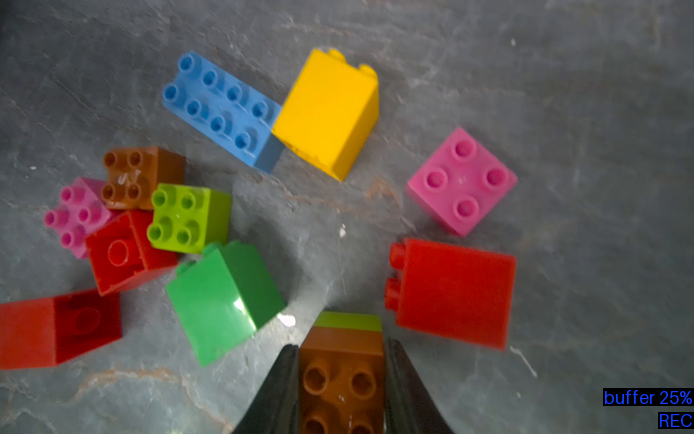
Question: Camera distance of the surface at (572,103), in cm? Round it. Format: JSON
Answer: {"answer_cm": 11}

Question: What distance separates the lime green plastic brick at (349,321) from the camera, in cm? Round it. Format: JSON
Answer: {"answer_cm": 12}

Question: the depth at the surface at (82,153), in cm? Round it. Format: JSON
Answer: {"answer_cm": 16}

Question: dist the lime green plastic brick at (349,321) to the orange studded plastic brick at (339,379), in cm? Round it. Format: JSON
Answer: {"answer_cm": 3}

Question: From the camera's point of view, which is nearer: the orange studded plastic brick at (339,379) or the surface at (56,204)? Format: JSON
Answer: {"answer": "orange studded plastic brick at (339,379)"}

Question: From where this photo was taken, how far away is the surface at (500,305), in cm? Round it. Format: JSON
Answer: {"answer_cm": 9}

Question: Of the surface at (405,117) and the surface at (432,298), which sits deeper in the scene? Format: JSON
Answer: {"answer": "surface at (405,117)"}

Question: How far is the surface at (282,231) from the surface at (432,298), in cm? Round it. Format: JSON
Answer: {"answer_cm": 8}

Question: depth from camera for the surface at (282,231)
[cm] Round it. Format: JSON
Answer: {"answer_cm": 14}

